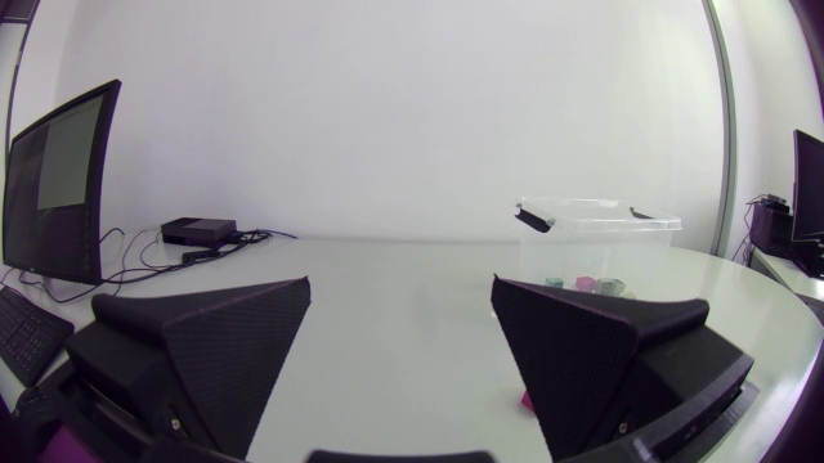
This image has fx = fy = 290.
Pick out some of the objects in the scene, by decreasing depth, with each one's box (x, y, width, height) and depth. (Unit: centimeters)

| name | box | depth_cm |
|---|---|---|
| small black box | [161, 217, 76, 31] | 66.8 |
| pink block | [576, 277, 20, 15] | 36.0 |
| clear plastic box | [518, 198, 163, 99] | 32.5 |

